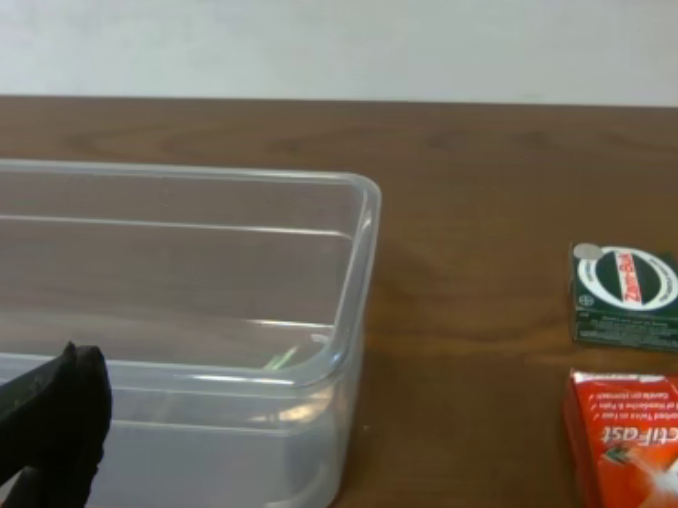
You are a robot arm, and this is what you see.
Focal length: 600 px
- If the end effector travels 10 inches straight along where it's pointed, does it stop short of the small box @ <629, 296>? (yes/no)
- no
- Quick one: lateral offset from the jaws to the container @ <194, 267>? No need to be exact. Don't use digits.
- left: five inches
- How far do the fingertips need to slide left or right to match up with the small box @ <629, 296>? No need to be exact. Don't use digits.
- right: five inches
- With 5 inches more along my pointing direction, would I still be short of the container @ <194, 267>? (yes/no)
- yes
